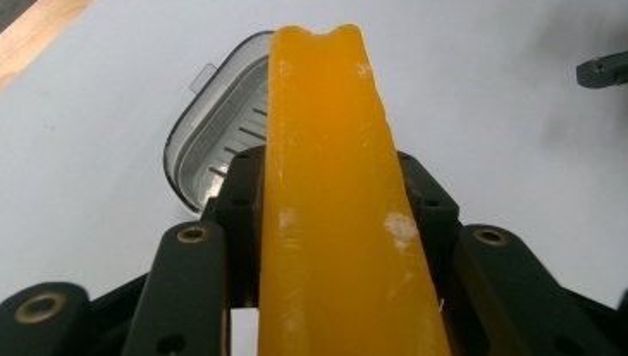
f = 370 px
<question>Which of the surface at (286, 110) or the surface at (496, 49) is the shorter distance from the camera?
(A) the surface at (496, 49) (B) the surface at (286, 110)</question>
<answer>B</answer>
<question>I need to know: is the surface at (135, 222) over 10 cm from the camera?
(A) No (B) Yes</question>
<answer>B</answer>
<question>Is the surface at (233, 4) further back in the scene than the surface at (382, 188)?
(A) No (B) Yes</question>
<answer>B</answer>
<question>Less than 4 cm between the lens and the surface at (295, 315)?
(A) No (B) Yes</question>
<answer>A</answer>
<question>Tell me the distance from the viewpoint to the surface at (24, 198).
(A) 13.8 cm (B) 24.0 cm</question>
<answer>B</answer>
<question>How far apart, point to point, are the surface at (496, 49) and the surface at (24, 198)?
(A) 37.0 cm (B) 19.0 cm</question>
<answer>A</answer>
